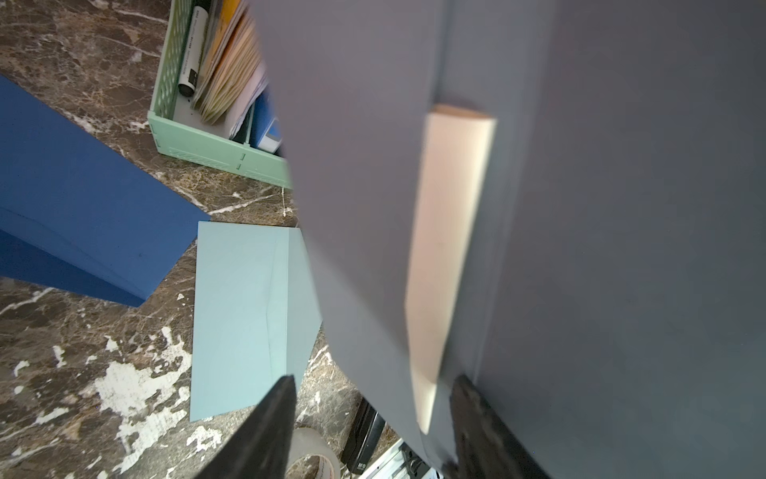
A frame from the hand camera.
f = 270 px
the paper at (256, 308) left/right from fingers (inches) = 6 left
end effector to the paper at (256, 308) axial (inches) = 9
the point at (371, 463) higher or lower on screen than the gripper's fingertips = lower
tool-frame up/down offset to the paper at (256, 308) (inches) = 6 down
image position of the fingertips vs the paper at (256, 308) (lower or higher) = lower
